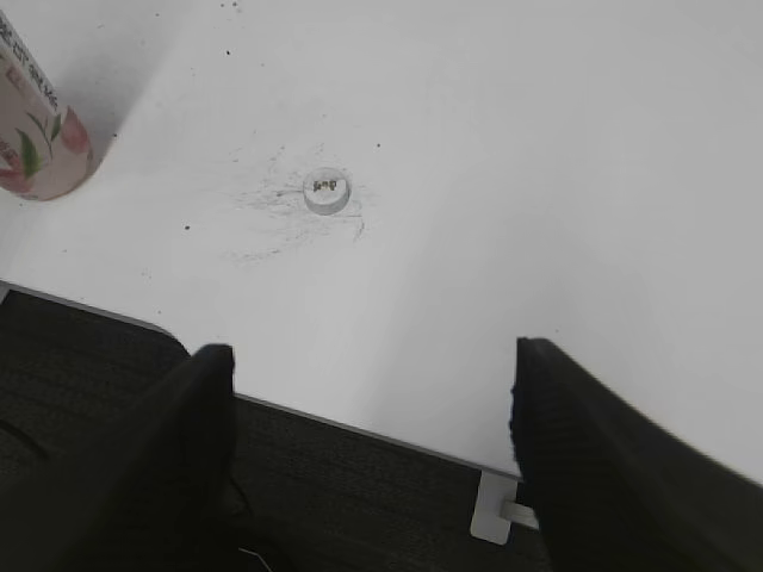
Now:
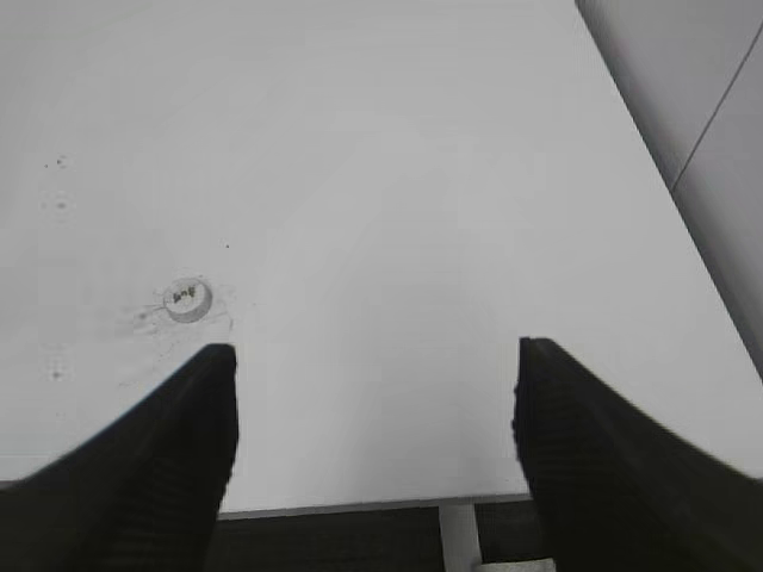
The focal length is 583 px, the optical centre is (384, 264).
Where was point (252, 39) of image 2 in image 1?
out of view
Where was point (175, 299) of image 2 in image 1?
[315, 188]
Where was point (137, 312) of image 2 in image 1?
[275, 189]
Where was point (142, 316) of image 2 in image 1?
[279, 194]
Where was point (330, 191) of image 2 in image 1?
[502, 114]
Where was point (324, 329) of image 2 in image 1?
[454, 265]
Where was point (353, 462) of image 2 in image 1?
[446, 413]
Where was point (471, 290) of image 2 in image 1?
[627, 273]
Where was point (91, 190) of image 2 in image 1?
[259, 44]
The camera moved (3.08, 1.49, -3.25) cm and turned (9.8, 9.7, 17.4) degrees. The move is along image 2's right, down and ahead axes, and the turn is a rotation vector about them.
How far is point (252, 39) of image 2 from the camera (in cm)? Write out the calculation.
Match in image 1: out of view, so can't triangulate
Depth by eye ≈ 58.5 cm
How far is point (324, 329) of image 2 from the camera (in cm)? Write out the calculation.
Match in image 1: (454, 265)
Lens distortion: small
Corrected for the turn = (454, 265) rotated by (-9.8, -9.7, -17.4) degrees = (369, 358)
Parallax in x = 369 - 324 = 45 px
Pixels from centre = 369 - 384 = -15 px
Depth = (focal length × move right - pixels from centre × move ahead) / parallax = (583 × 3.08 - (-15) × (-3.25)) / 45 = (1795.64 - 48.75) / 45 = 1746.89 / 45 = 38.8 cm
